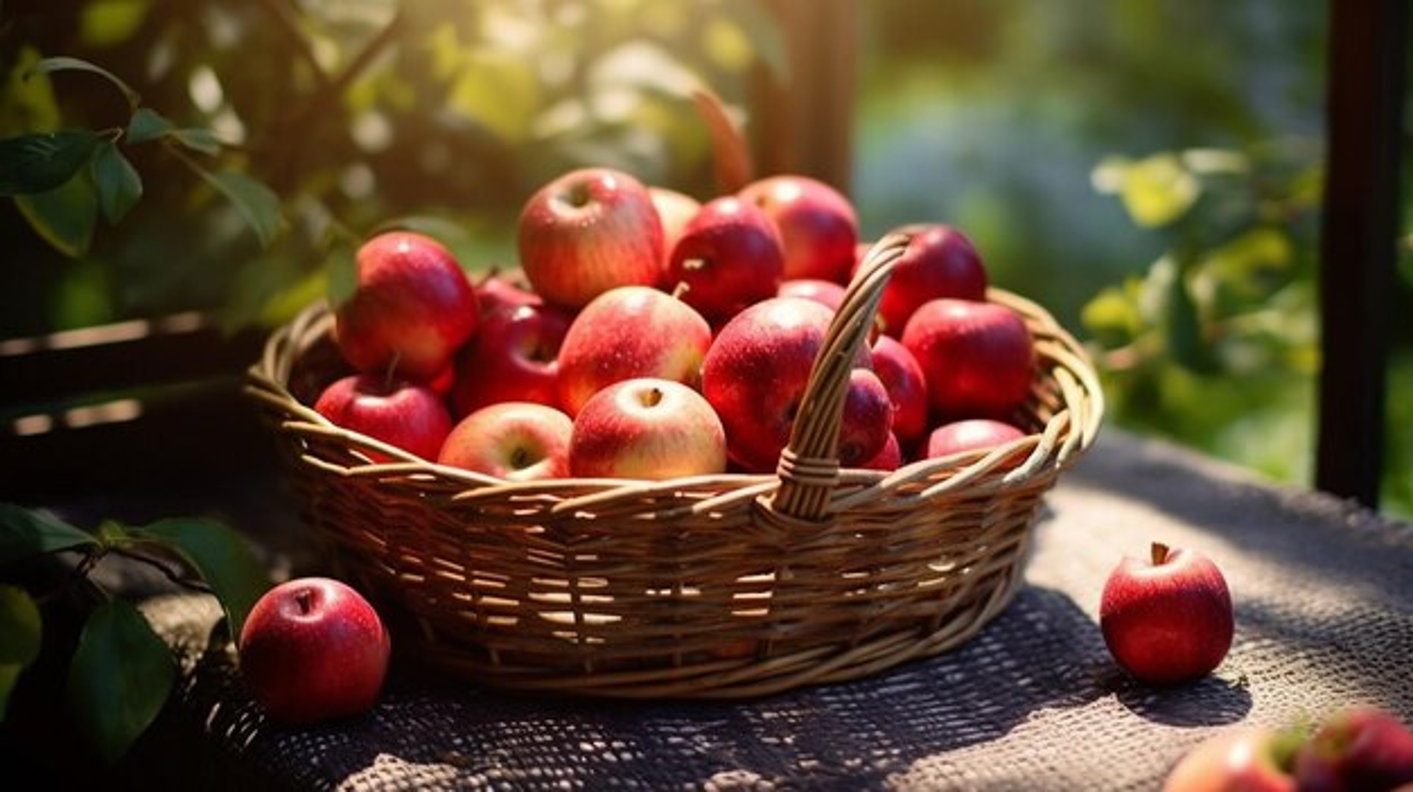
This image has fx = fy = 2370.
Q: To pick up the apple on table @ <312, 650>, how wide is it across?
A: Approximately 71 millimetres.
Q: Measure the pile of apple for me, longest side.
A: Approximately 365 millimetres.
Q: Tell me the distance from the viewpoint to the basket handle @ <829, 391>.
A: Approximately 1053 millimetres.
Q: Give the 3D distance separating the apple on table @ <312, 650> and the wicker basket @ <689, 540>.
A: Approximately 184 millimetres.
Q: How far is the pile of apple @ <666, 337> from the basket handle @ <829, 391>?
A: Approximately 170 millimetres.
